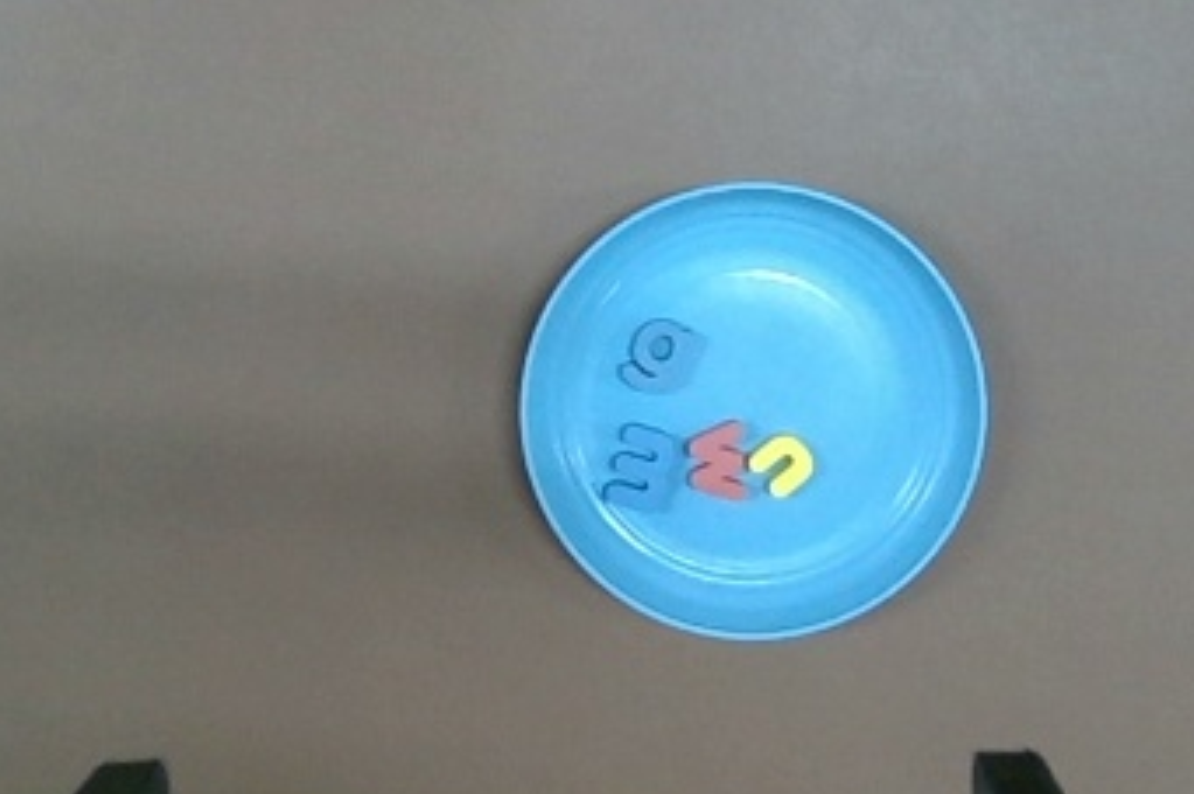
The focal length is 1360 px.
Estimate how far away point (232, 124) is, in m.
0.588
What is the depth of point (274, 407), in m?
0.601
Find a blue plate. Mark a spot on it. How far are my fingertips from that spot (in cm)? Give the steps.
Where the fingertips would meet: pixel (577, 775), depth ~ 16.4 cm
Blue plate: pixel (754, 372), depth ~ 58.8 cm
Ahead = object depth - fingertip depth = 58.8 - 16.4 = 42.4 cm
Right of the fingertips ~ 4.9 cm
Down from the fingertips ~ -2.1 cm
Total distance = sqrt(ahead**2 + right**2 + down**2) = sqrt(42.4**2 + 4.9**2 + (-2.1)**2) = 42.7 cm
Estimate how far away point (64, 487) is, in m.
0.607
